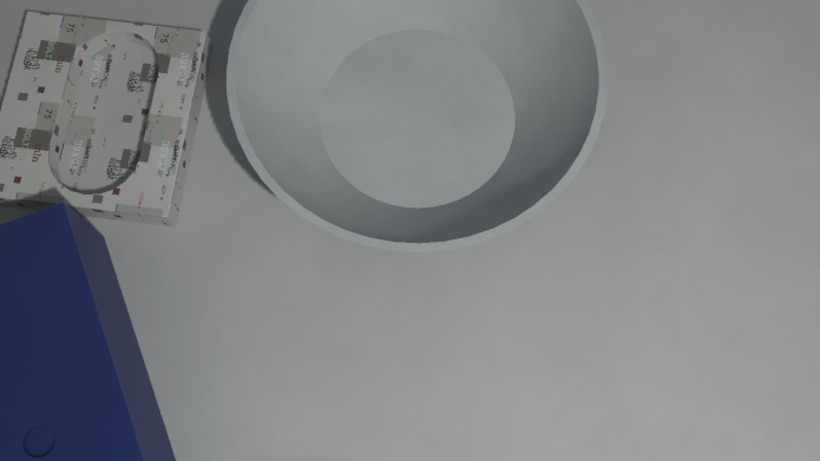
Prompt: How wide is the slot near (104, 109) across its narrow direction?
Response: ~5 cm

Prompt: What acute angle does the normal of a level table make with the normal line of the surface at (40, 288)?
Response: ~0 degrees

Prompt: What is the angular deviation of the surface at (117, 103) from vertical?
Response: ~90 degrees

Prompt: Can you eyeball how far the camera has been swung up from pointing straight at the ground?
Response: ~19 degrees

